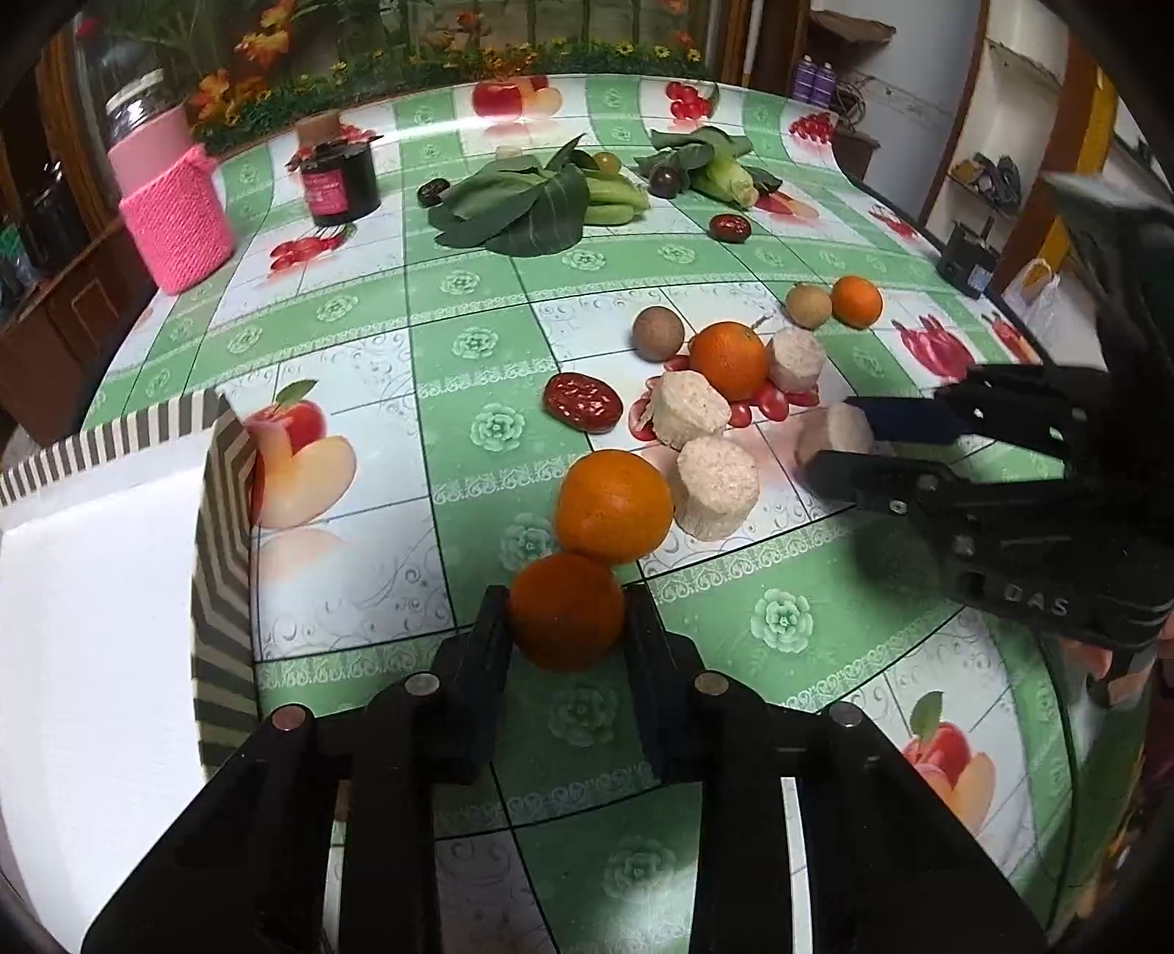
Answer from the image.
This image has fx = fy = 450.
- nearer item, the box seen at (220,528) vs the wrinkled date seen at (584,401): box
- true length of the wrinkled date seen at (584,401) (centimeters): 3
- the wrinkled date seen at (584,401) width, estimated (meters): 0.02
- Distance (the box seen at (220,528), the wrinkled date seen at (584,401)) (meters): 0.13
